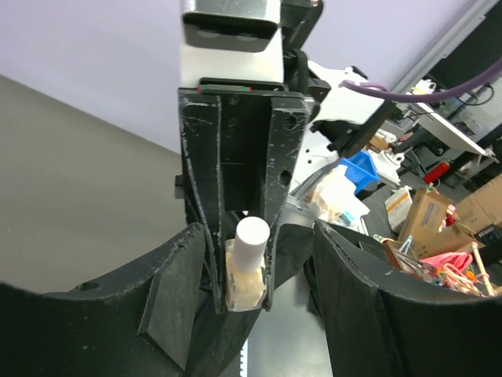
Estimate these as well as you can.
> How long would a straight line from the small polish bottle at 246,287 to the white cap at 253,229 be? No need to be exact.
Somewhere around 38 mm.
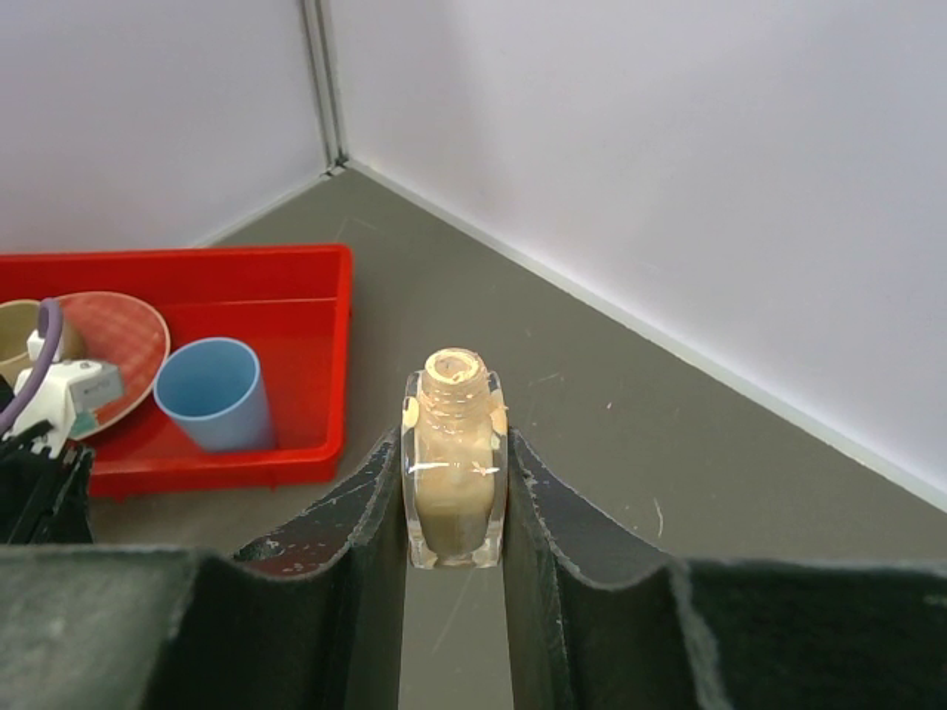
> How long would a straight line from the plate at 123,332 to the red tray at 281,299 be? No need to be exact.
Somewhere around 182 mm.
